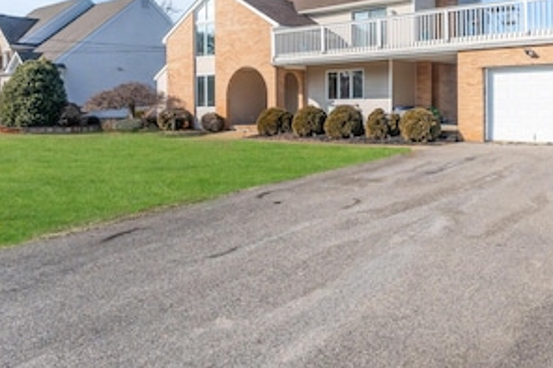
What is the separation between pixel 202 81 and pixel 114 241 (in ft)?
67.3

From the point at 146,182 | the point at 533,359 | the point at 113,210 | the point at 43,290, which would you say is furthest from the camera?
the point at 146,182

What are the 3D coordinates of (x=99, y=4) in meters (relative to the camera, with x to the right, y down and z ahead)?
(-12.39, -12.82, 41.56)

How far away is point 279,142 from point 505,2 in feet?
27.5

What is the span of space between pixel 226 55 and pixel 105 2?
19.7m

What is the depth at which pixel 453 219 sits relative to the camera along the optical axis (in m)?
8.02

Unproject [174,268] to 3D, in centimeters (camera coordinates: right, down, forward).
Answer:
(-105, 86, 651)

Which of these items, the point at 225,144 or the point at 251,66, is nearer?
the point at 225,144

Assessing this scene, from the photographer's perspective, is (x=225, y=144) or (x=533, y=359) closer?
(x=533, y=359)

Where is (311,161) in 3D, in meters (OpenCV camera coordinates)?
(0.88, -0.59, 14.36)

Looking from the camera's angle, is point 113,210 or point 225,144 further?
point 225,144

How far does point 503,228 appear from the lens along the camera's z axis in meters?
7.38

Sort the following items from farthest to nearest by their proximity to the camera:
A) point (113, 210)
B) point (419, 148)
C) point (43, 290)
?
point (419, 148)
point (113, 210)
point (43, 290)

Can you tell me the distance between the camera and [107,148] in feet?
63.3

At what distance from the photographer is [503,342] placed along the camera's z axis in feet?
14.1

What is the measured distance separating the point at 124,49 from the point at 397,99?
862 inches

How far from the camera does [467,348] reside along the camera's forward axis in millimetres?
4228

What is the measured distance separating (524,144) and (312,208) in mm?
9338

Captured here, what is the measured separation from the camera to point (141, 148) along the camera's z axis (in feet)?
62.0

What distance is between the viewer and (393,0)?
22.8 metres

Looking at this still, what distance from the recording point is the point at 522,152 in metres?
14.1

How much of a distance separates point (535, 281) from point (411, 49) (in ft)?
49.0

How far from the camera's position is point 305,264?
20.9 feet
